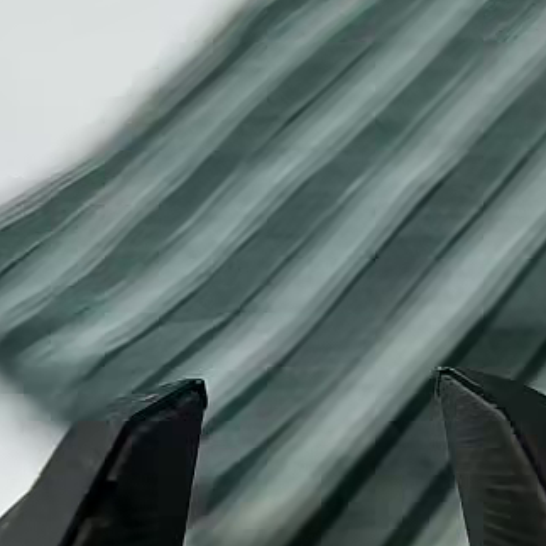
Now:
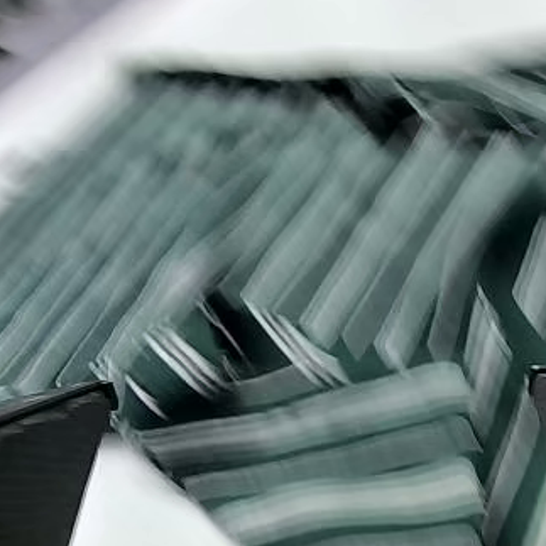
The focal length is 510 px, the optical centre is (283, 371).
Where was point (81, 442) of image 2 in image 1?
on the gripper
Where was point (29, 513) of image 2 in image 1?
on the gripper
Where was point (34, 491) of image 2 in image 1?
on the gripper
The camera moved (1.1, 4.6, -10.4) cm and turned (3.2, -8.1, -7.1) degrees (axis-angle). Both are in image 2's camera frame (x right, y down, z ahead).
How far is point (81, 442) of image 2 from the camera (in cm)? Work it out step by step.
Same point in image 1: it moves with the camera, so can't triangulate
Estimated depth ≈ 9.0 cm
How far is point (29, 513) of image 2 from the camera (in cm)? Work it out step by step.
Same point in image 1: it moves with the camera, so can't triangulate
Estimated depth ≈ 7.4 cm
